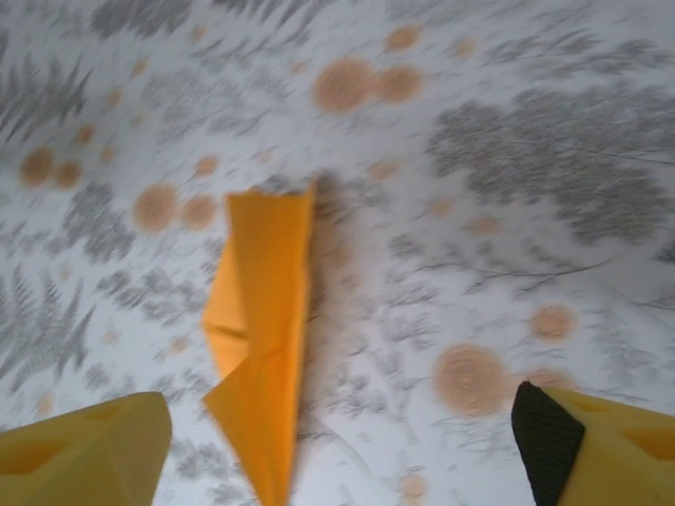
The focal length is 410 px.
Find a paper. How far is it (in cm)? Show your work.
Position in the image: (256, 306)
Edge pixels: (241, 464), (267, 195)
Size in the image = sqrt((267 - 241)^2 + (464 - 195)^2) = 270 px
True size ≈ 15.6 cm
Depth = focal length * true size / size in the image = 410 * 15.6 / 270 = 23.7 cm
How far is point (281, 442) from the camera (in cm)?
24.0
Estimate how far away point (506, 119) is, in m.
0.262
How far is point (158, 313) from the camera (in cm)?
29.9
